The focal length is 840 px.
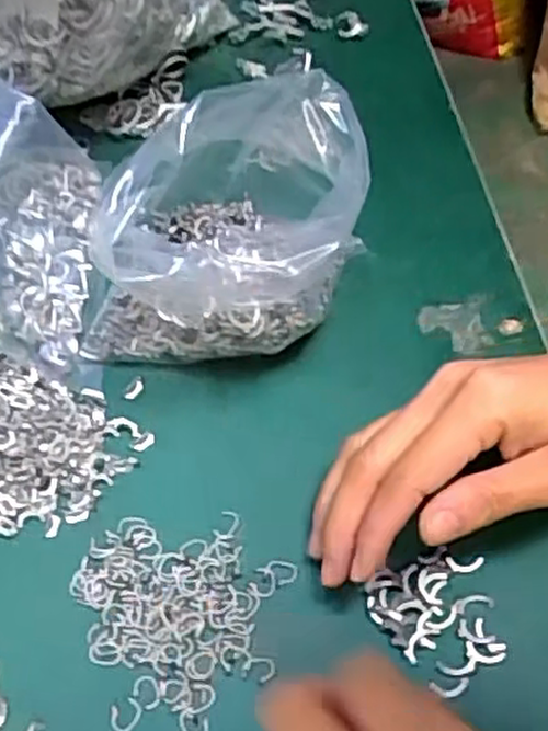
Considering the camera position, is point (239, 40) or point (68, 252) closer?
point (68, 252)

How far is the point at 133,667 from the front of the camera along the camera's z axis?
299 mm

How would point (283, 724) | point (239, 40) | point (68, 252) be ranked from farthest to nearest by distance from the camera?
point (239, 40) > point (68, 252) > point (283, 724)

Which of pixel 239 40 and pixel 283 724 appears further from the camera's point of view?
pixel 239 40

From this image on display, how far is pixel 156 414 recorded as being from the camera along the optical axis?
36.1cm

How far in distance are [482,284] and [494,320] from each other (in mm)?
20

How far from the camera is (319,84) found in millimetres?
335

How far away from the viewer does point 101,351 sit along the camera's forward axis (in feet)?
1.23

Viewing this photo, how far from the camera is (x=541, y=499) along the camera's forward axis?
0.28 meters

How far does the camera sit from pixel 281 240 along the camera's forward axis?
364 millimetres

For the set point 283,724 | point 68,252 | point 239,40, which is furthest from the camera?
point 239,40

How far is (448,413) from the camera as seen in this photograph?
0.938 ft

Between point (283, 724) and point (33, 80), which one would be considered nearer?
point (283, 724)

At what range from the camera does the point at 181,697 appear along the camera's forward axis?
29.2 centimetres

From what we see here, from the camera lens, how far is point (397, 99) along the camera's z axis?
1.579 ft

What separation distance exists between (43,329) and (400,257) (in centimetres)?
17.2

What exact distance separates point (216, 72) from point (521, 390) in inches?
12.02

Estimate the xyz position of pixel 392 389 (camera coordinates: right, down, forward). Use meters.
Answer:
(0.053, 0.012, 0.374)

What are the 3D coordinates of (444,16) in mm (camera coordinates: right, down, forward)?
(323, -653, 1664)

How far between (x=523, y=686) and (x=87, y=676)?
0.519 feet

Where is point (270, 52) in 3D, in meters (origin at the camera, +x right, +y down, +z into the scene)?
(-0.002, -0.178, 0.502)

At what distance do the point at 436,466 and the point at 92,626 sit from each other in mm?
143

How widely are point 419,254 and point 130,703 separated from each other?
24.2 cm
